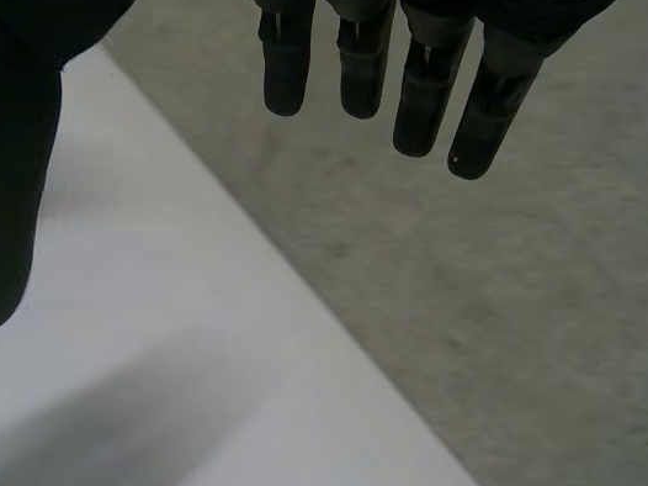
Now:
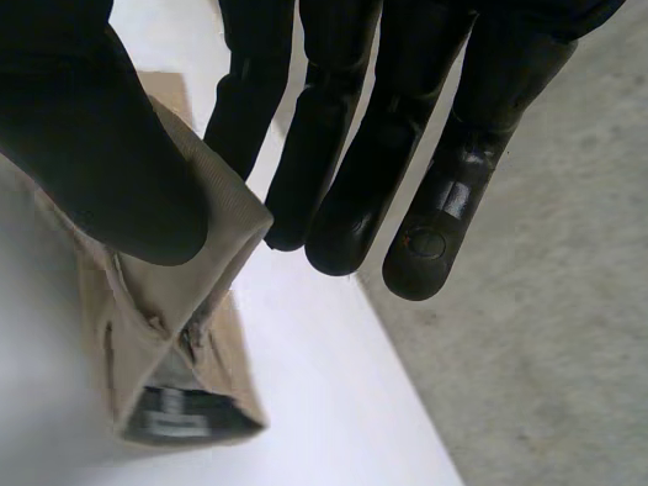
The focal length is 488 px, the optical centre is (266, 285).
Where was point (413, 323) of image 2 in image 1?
[325, 260]
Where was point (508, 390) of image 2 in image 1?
[429, 301]
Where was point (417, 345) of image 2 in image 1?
[333, 281]
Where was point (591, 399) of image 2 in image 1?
[506, 286]
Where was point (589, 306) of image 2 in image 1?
[484, 197]
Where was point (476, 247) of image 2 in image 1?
[366, 166]
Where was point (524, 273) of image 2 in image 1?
[417, 180]
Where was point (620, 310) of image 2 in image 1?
[512, 193]
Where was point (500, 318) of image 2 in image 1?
[406, 232]
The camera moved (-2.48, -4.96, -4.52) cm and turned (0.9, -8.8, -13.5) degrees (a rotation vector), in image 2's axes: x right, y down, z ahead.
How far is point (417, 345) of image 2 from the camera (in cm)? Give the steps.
In image 1: (333, 281)
Lens distortion: small
With the camera's turn undone = (333, 281) rotated by (-0.9, 8.8, 13.5) degrees = (409, 314)
Parallax in y = 314 - 345 = -31 px
Pixels from centre = 314 - 285 = 29 px
Depth = (focal length × move down - pixels from centre × move ahead) / parallax = (488 × (-4.96) - 29 × (-4.52)) / (-31) = (-2420.48 - (-131.08)) / (-31) = -2289.4 / (-31) = 73.9 cm
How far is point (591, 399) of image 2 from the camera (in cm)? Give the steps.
In image 1: (506, 286)
Lens distortion: small
With the camera's turn undone = (506, 286) rotated by (-0.9, 8.8, 13.5) degrees = (598, 365)
Parallax in y = 365 - 399 = -34 px
Pixels from centre = 365 - 285 = 80 px
Depth = (focal length × move down - pixels from centre × move ahead) / parallax = (488 × (-4.96) - 80 × (-4.52)) / (-34) = (-2420.48 - (-361.6)) / (-34) = -2058.88 / (-34) = 60.6 cm
